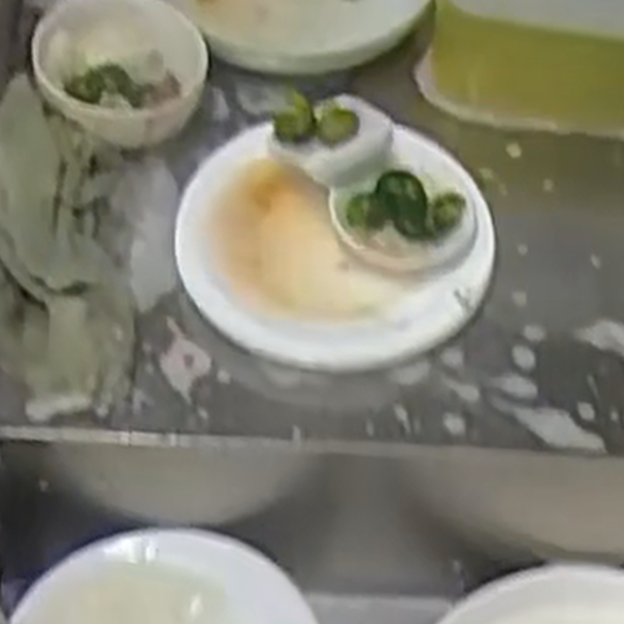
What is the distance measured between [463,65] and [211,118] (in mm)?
174

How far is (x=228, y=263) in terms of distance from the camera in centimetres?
85.7

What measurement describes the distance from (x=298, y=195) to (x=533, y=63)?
18.6 centimetres

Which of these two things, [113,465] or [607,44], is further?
[607,44]

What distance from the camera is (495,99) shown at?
3.123 ft

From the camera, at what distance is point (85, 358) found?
79.8 cm

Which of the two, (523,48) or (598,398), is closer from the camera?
(598,398)

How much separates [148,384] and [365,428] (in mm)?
130

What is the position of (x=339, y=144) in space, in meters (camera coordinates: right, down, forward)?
(0.017, -0.103, 0.866)

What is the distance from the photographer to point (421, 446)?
792 mm

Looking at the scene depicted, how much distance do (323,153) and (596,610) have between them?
337 millimetres

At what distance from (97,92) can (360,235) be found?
0.669ft

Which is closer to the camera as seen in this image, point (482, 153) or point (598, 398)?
point (598, 398)

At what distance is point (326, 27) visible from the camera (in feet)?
3.320

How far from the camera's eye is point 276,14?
3.346ft

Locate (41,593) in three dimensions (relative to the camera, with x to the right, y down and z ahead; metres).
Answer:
(-0.162, 0.168, 0.806)

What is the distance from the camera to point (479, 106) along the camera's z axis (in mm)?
962

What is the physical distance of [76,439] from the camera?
2.574ft

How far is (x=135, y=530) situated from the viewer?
85.2 centimetres

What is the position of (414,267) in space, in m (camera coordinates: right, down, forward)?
(0.062, -0.026, 0.837)

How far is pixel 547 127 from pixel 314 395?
0.277 m
